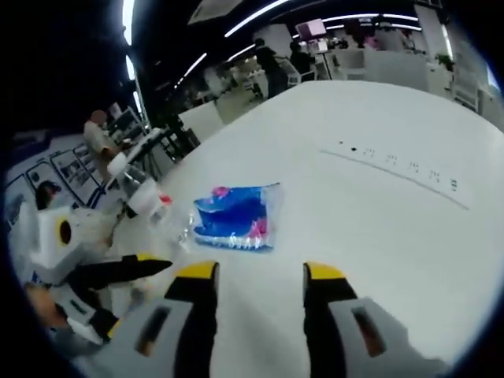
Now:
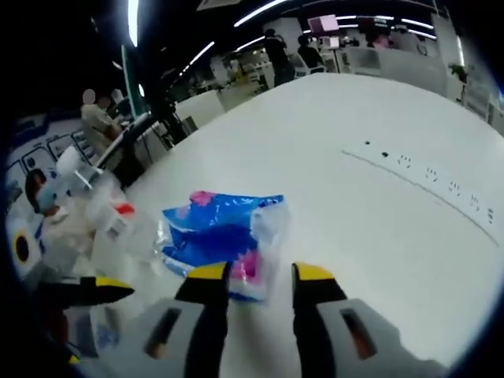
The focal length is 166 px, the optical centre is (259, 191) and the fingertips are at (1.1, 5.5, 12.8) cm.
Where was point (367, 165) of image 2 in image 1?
[350, 161]
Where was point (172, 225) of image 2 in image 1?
[201, 210]
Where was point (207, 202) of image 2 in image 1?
[226, 194]
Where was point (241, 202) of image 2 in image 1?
[251, 190]
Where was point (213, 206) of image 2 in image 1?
[230, 195]
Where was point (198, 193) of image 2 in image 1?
[219, 188]
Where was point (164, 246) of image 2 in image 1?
[195, 227]
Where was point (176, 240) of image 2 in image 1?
[204, 222]
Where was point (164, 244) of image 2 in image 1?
[195, 225]
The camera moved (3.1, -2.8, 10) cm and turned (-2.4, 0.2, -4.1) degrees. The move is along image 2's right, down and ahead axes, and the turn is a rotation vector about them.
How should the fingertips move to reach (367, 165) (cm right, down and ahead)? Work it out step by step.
Match in image 1: (350, 161)
Lens distortion: too large to triangulate
Depth by eye ≈ 16.6 cm
Right of the camera ≈ 13.0 cm
Down from the camera ≈ -3.1 cm
Offset = (right, down, depth) − fingertips = (13.0, -3.1, 16.6) − (1.1, 5.5, 12.8) = (11.9, -8.6, 3.8) cm
Between the fingers? no
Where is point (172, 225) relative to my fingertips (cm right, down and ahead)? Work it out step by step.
Match in image 1: (201, 210)
Lens distortion: too large to triangulate
Depth by eye ≈ 16.4 cm
Right of the camera ≈ -9.7 cm
Down from the camera ≈ 3.8 cm
Offset = (right, down, depth) − fingertips = (-9.7, 3.8, 16.4) − (1.1, 5.5, 12.8) = (-10.8, -1.7, 3.6) cm
Between the fingers? no
